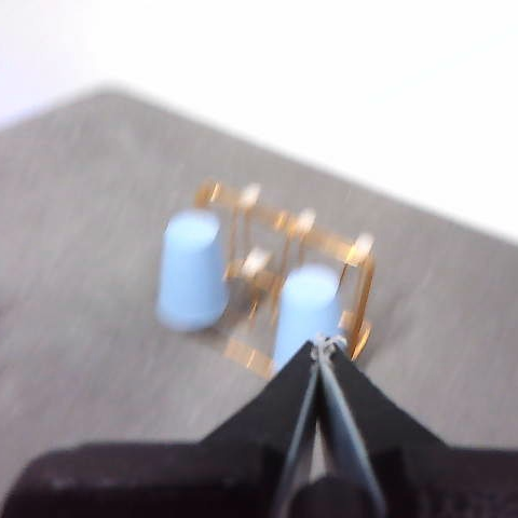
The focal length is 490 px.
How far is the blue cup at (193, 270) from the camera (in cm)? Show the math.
Physical span ≈ 6.8 cm
Endpoints: (160, 267), (224, 273)
Apparent span = sqrt((224 - 160)^2 + (273 - 267)^2) = 64 px
Depth = focal length * physical span / apparent span = 490 * 6.8 / 64 = 52.1 cm
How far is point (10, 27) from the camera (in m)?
0.951
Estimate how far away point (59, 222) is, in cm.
73.7
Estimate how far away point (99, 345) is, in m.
0.583
